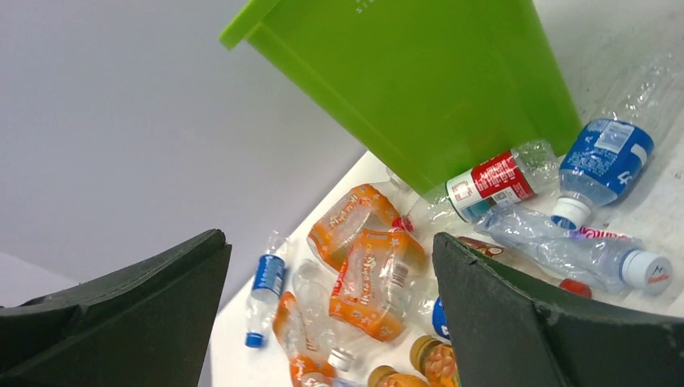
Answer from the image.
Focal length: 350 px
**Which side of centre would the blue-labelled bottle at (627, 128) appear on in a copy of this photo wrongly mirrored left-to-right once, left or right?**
Left

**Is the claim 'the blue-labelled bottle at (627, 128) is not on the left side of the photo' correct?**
Yes

